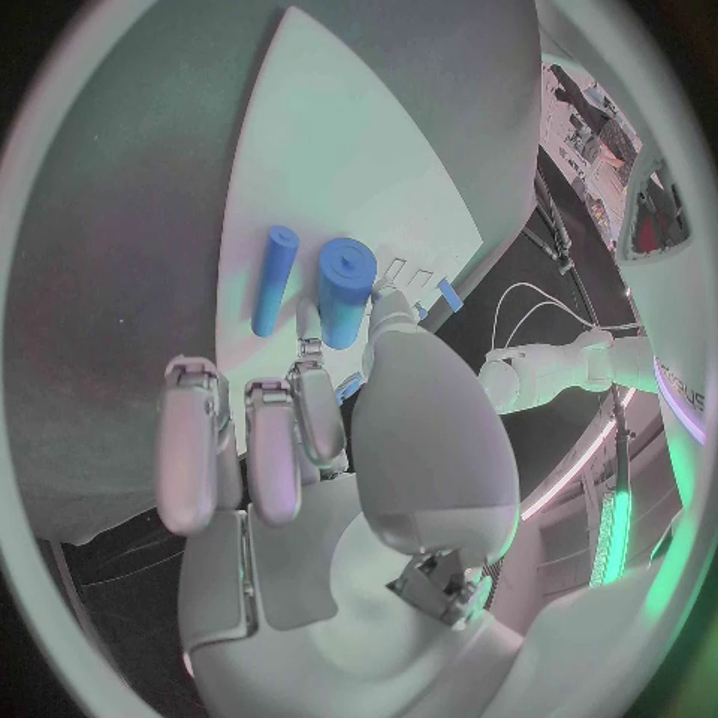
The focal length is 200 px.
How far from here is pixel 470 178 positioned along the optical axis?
0.137 meters

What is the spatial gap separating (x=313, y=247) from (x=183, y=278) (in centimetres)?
6.7

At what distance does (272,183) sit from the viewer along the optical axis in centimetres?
6.4

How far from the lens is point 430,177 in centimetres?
11.0

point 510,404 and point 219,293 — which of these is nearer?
point 219,293

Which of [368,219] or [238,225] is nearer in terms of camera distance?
[238,225]

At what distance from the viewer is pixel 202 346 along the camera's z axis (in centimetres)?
10.2

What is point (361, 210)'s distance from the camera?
102 millimetres

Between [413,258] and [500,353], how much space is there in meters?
0.303

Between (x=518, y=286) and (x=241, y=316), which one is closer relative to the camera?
(x=241, y=316)

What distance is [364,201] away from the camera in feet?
0.322

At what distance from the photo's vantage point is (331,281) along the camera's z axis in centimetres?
10.0

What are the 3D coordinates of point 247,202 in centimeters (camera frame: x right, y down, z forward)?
(-4.0, -4.8, 6.3)

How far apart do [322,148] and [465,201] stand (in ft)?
0.558

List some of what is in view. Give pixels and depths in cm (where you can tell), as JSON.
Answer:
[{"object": "thin blue peg", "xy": [274, 278], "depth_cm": 8.3}, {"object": "thick blue cylinder", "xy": [343, 292]}]

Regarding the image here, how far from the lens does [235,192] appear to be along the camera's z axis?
0.058m

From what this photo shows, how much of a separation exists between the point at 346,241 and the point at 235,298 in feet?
0.214

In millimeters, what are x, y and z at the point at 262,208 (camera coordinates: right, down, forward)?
(-36, -49, 69)
